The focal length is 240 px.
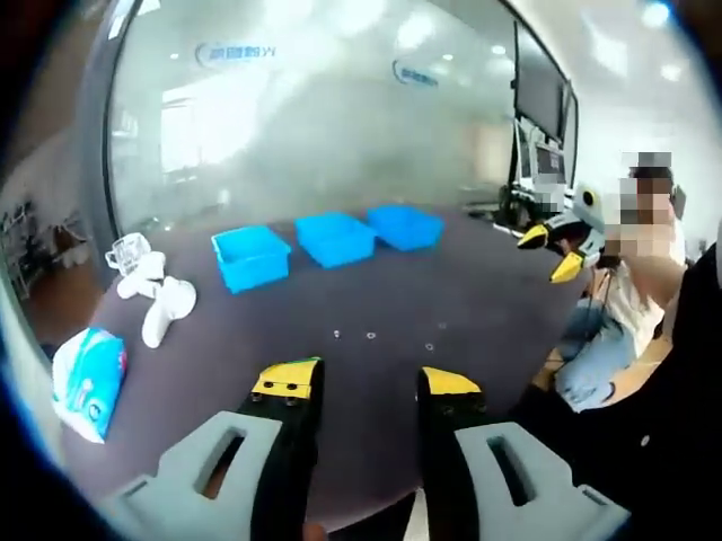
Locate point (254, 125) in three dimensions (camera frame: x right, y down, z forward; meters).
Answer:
(-0.315, -0.377, 0.534)

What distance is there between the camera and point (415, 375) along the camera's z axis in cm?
22.6

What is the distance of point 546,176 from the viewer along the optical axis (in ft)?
3.552

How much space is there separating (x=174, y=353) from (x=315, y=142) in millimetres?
652

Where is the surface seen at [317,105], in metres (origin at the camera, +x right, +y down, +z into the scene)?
(-0.150, -0.466, 0.597)

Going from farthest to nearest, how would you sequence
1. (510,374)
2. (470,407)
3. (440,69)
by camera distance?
(440,69), (510,374), (470,407)

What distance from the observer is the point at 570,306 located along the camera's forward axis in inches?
12.86

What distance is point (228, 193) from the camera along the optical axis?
0.580 m

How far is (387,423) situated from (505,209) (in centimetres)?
77.8

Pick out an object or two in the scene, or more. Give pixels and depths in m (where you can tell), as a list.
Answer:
- long dark purple-grey table (451,304): 0.341 m
- dark monitor screen (540,85)
- frosted glass partition wall (339,124)

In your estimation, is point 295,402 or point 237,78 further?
point 237,78

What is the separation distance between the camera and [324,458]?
14.2 cm

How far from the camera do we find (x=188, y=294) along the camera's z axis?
28.5 cm

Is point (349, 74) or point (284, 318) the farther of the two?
point (349, 74)

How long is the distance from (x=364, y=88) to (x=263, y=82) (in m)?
0.329

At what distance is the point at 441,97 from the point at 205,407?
114.0cm

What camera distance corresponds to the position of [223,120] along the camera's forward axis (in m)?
0.480

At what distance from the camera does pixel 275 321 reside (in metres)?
0.294
